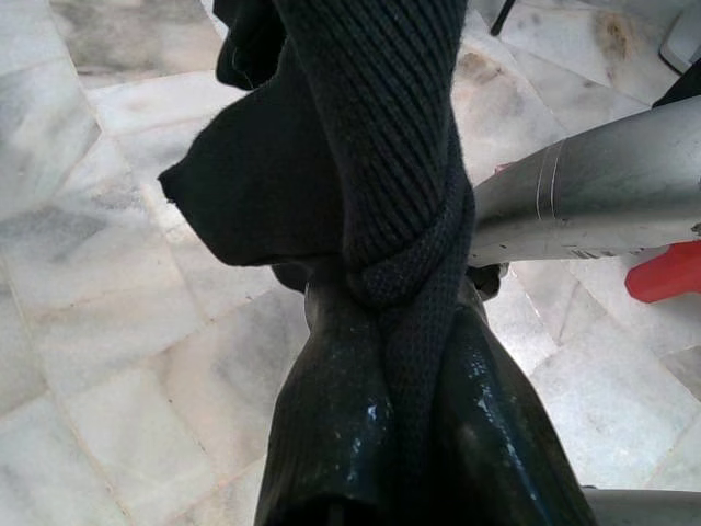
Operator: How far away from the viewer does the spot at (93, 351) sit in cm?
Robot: approx. 75.9 cm
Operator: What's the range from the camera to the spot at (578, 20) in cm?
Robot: approx. 115.4 cm
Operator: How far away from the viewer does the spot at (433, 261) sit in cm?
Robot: approx. 6.4 cm
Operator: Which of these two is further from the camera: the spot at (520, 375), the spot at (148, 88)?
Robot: the spot at (148, 88)
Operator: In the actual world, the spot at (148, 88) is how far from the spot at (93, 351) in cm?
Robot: approx. 54.8 cm
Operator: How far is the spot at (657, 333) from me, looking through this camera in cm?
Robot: approx. 88.4 cm
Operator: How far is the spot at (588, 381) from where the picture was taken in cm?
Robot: approx. 83.8 cm
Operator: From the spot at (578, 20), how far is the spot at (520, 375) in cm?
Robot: approx. 138.9 cm
